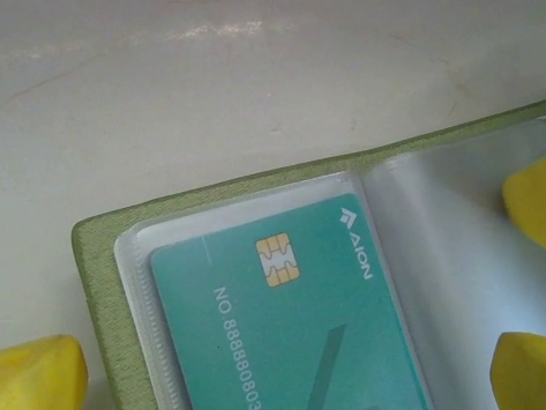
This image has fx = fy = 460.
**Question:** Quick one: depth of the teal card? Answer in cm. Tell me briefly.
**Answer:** 10.5 cm from the camera.

